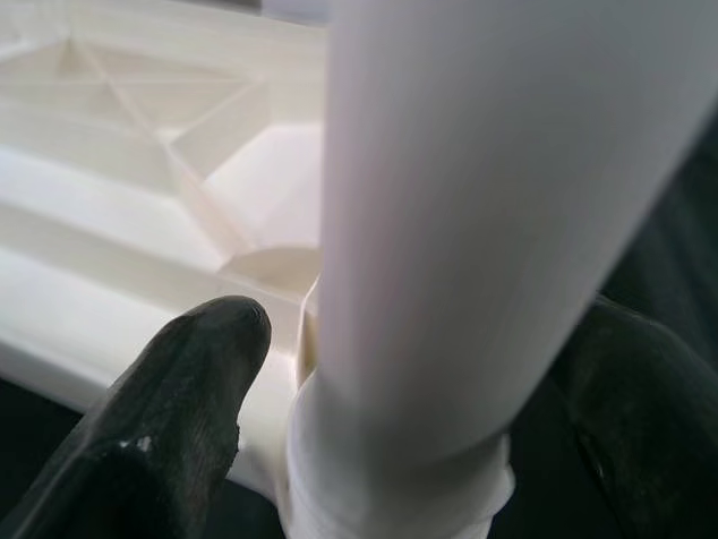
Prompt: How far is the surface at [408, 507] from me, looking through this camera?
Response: around 78mm

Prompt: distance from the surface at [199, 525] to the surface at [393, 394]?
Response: around 34mm

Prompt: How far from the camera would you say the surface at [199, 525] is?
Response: around 66mm

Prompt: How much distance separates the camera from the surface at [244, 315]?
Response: around 80mm

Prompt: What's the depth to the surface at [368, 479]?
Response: around 77mm

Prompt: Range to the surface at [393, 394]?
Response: around 65mm

